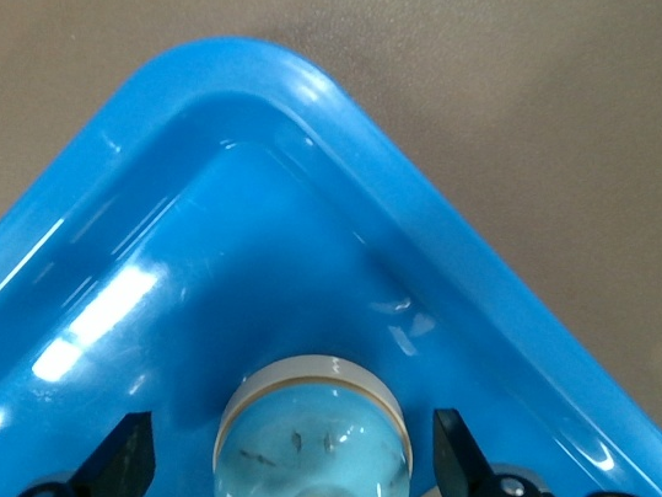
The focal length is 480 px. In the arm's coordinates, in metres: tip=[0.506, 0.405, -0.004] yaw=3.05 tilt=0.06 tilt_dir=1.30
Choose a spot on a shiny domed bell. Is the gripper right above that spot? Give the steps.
Shiny domed bell: pixel (312, 450)
Going straight down, the gripper lands at: (293, 418)
Offset right in the image ~ 0.008 m
Offset up in the image ~ 0.011 m (as if seen from straight overhead; perspective puts the point's pixel below the landing spot)
Image right, in the arm's axes = (cos(yaw), sin(yaw)) = (cos(3.05), sin(3.05)) = (-0.996, 0.091)
Image up, in the arm's axes = (-sin(yaw), cos(yaw)) = (-0.091, -0.996)
Move = offset right * image right + offset up * image up = 0.008 * (-0.996, 0.091) + 0.011 * (-0.091, -0.996) = (-0.009, -0.010) m
Target = tip + move = (0.506, 0.405) + (-0.009, -0.010) = (0.497, 0.395) m
Length of the move = sqrt((-0.009)**2 + (-0.010)**2) = 0.013 m
Lined up (within 0.02 m)? 0.013 < 0.02, so yes
